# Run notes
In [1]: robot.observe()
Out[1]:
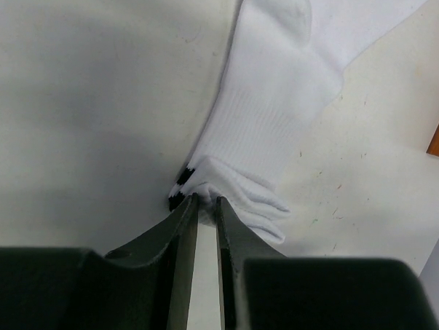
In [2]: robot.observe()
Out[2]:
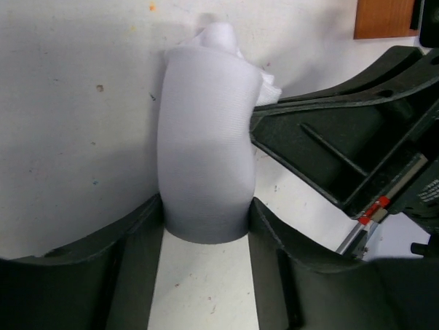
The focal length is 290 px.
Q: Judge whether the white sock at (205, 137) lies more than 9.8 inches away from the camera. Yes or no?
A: no
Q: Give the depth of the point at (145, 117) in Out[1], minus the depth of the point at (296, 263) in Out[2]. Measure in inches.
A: 2.6 inches
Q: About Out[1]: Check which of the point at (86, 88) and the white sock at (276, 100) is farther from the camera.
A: the white sock at (276, 100)
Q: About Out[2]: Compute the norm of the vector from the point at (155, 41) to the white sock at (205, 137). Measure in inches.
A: 2.0 inches
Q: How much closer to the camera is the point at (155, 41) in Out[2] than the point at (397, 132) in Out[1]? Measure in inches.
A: 6.4 inches
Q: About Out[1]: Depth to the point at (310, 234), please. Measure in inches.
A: 10.3 inches
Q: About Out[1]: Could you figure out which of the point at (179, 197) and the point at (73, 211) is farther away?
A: the point at (179, 197)
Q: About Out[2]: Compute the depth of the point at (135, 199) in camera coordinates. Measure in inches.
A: 5.5 inches
